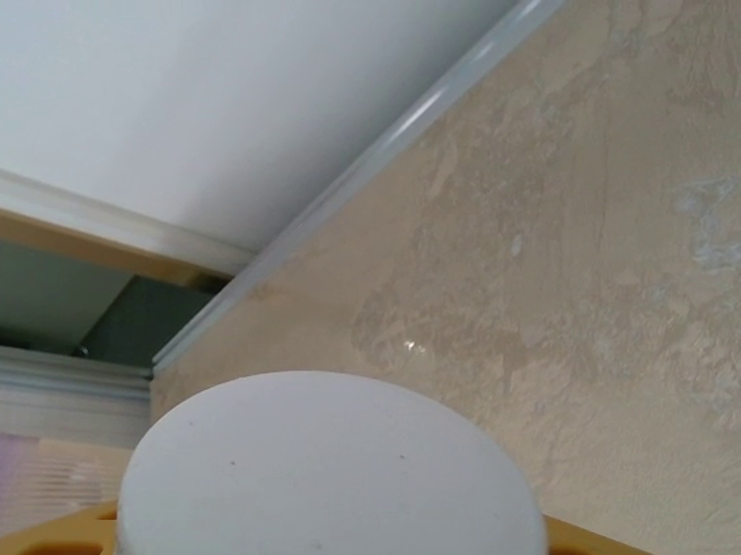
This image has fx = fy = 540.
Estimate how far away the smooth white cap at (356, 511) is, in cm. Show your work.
Physical size ≈ 4.4 cm
Endpoints: (119, 511), (538, 511)
Apparent size = 538 - 119 = 419 px
Distance from the camera = focal length × physical size / apparent size = 540 × 4.4 / 419 = 5.7 cm
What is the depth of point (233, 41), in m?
0.489
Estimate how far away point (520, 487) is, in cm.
6.0
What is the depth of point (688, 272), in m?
0.299
